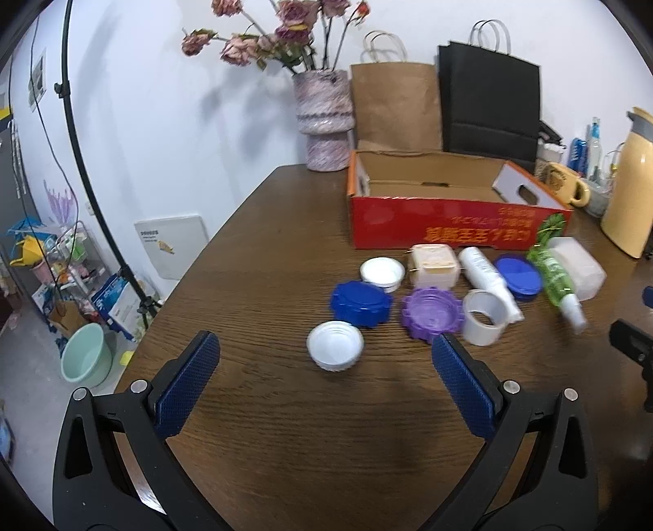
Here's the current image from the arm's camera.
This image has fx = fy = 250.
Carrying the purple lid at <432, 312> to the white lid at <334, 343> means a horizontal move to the left in the frame.
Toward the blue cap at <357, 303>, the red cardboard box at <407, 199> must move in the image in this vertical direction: down.
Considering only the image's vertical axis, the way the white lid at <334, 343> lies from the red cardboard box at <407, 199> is down.
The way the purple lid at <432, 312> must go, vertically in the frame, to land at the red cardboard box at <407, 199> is up.
